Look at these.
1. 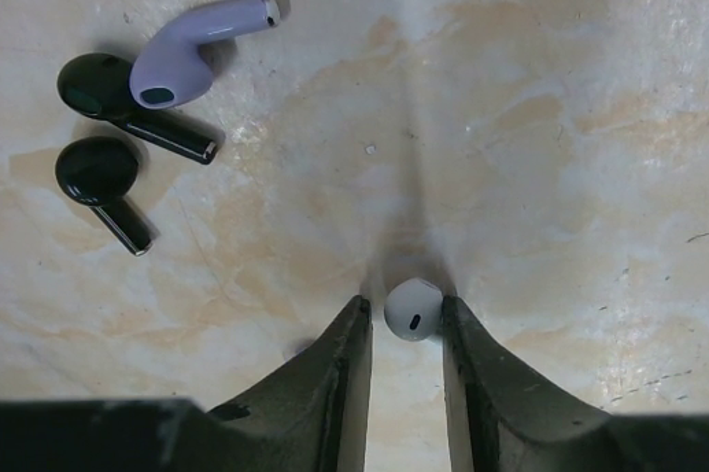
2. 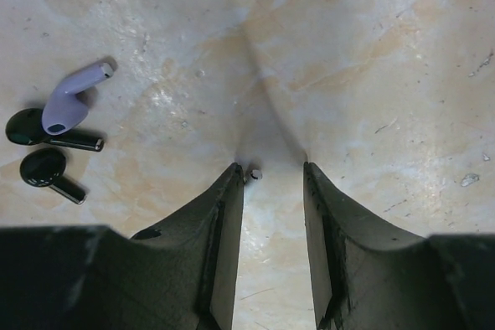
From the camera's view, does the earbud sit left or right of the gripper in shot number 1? Left
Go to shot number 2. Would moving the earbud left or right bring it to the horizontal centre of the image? Right
